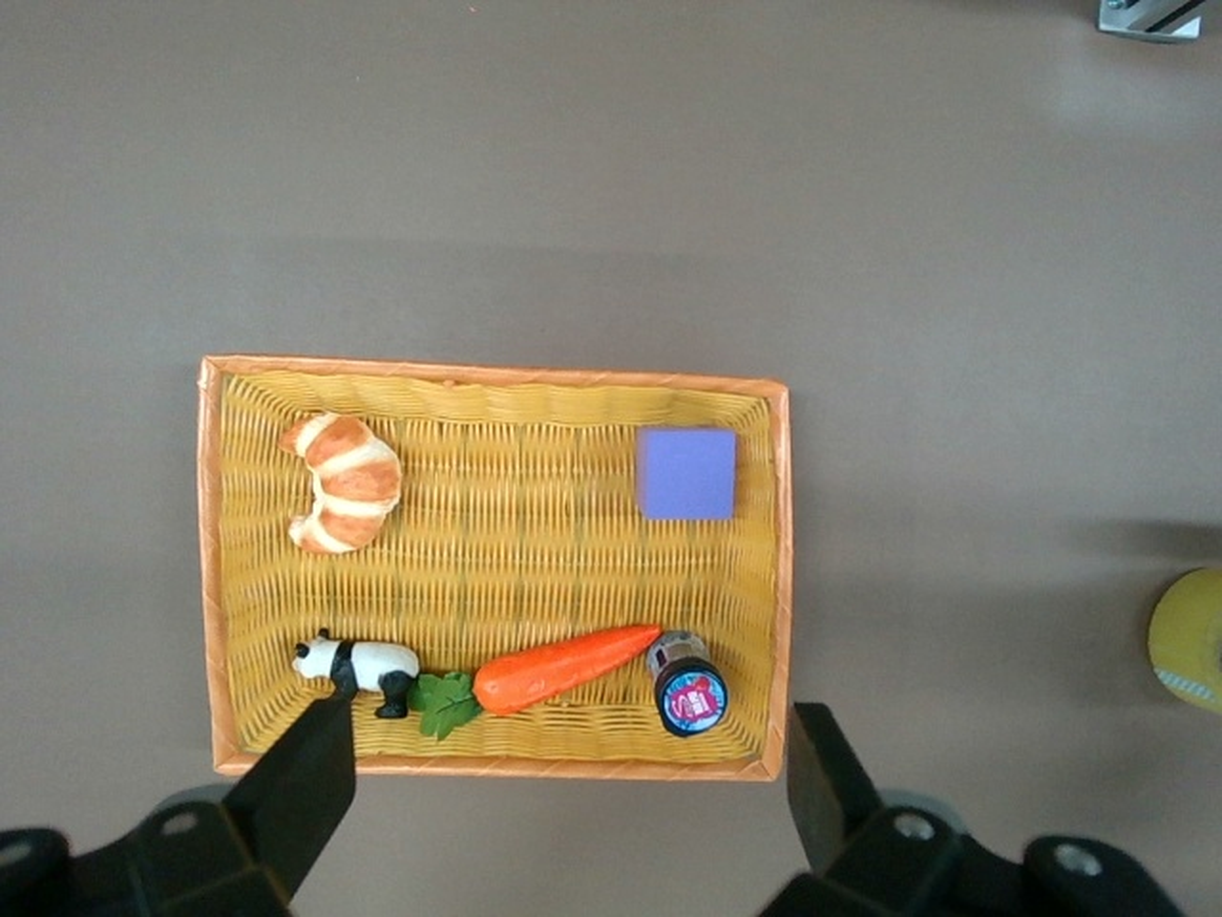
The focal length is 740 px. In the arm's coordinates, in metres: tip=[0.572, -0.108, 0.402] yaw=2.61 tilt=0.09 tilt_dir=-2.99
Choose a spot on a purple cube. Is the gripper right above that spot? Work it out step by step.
Purple cube: at (684, 463)
Spot straight below the gripper: (568, 532)
Gap right in the image ≈ 0.079 m
Gap up in the image ≈ 0.052 m
Image right, in the arm's axes = (cos(yaw), sin(yaw)) = (cos(2.61), sin(2.61)) = (-0.862, 0.507)
Image up, in the arm's axes = (-sin(yaw), cos(yaw)) = (-0.507, -0.862)
Move = gap right * image right + gap up * image up = 0.079 * (-0.862, 0.507) + 0.052 * (-0.507, -0.862) = (-0.094, -0.005) m
Target = tip + move = (0.572, -0.108) + (-0.094, -0.005) = (0.478, -0.113) m
Length of the move = sqrt((-0.094)^2 + (-0.005)^2) = 0.094 m
Lined up (within 0.02 m)? 0.094 >= 0.02, so no
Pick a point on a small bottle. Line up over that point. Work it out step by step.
Small bottle: at (690, 686)
Spot straight below the gripper: (568, 532)
Gap right in the image ≈ 0.078 m
Gap up in the image ≈ -0.096 m
Image right, in the arm's axes = (cos(yaw), sin(yaw)) = (cos(2.61), sin(2.61)) = (-0.862, 0.507)
Image up, in the arm's axes = (-sin(yaw), cos(yaw)) = (-0.507, -0.862)
Move = gap right * image right + gap up * image up = 0.078 * (-0.862, 0.507) + (-0.096) * (-0.507, -0.862) = (-0.019, 0.122) m
Target = tip + move = (0.572, -0.108) + (-0.019, 0.122) = (0.553, 0.014) m
Length of the move = sqrt((-0.019)^2 + 0.122^2) = 0.123 m
Lined up already (within 0.02 m)? 0.123 >= 0.02, so no
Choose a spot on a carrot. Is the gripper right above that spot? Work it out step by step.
Carrot: at (520, 679)
Spot straight below the gripper: (568, 532)
Gap right in the image ≈ -0.037 m
Gap up in the image ≈ -0.102 m
Image right, in the arm's axes = (cos(yaw), sin(yaw)) = (cos(2.61), sin(2.61)) = (-0.862, 0.507)
Image up, in the arm's axes = (-sin(yaw), cos(yaw)) = (-0.507, -0.862)
Move = gap right * image right + gap up * image up = -0.037 * (-0.862, 0.507) + (-0.102) * (-0.507, -0.862) = (0.084, 0.069) m
Target = tip + move = (0.572, -0.108) + (0.084, 0.069) = (0.656, -0.039) m
Length of the move = sqrt(0.084^2 + 0.069^2) = 0.109 m
Lined up (within 0.02 m)? 0.109 >= 0.02, so no
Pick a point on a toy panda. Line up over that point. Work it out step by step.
Toy panda: at (354, 663)
Spot straight below the gripper: (568, 532)
Gap right in the image ≈ -0.155 m
Gap up in the image ≈ -0.087 m
Image right, in the arm's axes = (cos(yaw), sin(yaw)) = (cos(2.61), sin(2.61)) = (-0.862, 0.507)
Image up, in the arm's axes = (-sin(yaw), cos(yaw)) = (-0.507, -0.862)
Move = gap right * image right + gap up * image up = -0.155 * (-0.862, 0.507) + (-0.087) * (-0.507, -0.862) = (0.178, -0.004) m
Target = tip + move = (0.572, -0.108) + (0.178, -0.004) = (0.750, -0.112) m
Length of the move = sqrt(0.178^2 + (-0.004)^2) = 0.178 m
Lined up already (within 0.02 m)? 0.178 >= 0.02, so no
